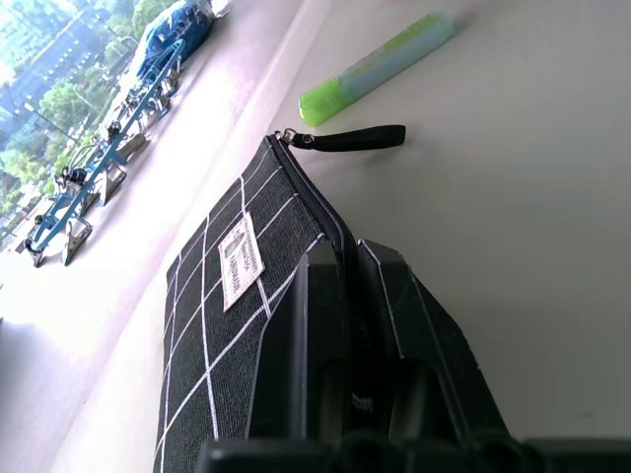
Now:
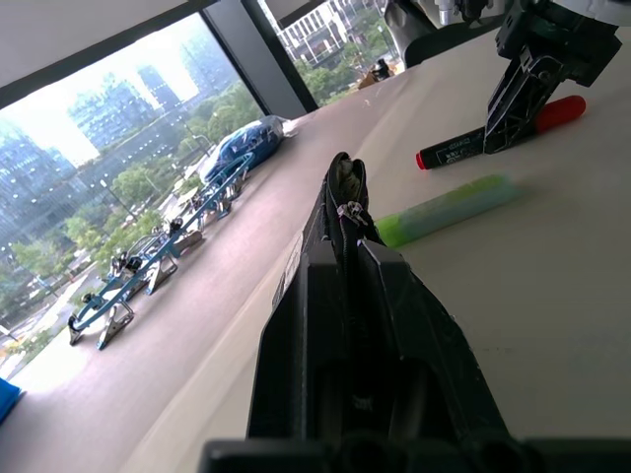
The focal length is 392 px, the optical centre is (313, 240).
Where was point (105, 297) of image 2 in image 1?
[57, 215]
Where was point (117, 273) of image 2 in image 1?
[64, 189]
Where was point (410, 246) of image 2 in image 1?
[354, 108]
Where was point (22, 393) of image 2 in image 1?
[0, 320]
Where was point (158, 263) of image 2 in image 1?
[104, 173]
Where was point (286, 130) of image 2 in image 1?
[216, 10]
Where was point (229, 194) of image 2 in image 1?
[166, 90]
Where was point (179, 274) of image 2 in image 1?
[130, 180]
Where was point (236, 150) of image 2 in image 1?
[163, 38]
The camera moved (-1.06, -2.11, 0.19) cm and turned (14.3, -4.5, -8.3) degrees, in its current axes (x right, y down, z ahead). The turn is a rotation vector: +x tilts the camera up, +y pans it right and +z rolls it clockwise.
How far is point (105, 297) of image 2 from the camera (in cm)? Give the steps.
In image 1: (57, 215)
Lens distortion: small
Without the rotation = (57, 215) rotated by (-14.3, 4.5, 8.3) degrees = (97, 279)
Disparity in y = 279 - 297 = -18 px
Pixels from centre = 279 - 240 = 39 px
Depth = (focal length · move down - pixels from centre · move ahead) / disparity = (392 · (-2.11) - 39 · 0.19) / (-18) = (-827.12 - 7.41) / (-18) = -834.53 / (-18) = 46.4 cm
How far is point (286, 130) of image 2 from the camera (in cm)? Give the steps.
In image 1: (216, 10)
Lens distortion: small
Without the rotation = (216, 10) rotated by (-14.3, 4.5, 8.3) degrees = (280, 121)
Disparity in y = 121 - 130 = -9 px, too small to triangulate
Depth by eye ≈ 72.5 cm
